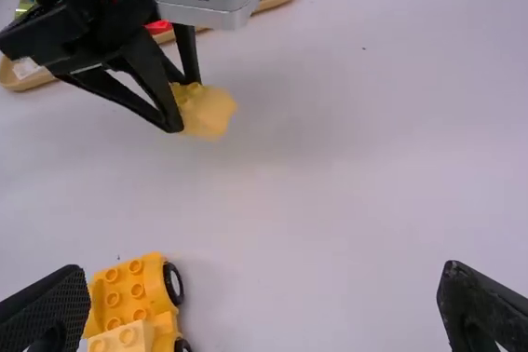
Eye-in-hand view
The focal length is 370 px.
- is the gripper right of the paler block @ 120,347
= yes
- in the cam frame, jaws up or down toward the paler block @ 120,347
= down
- How far ahead of the fingertips is the paler block @ 120,347, measured along the gripper's pointing direction in inches? Number only.
= 2.1
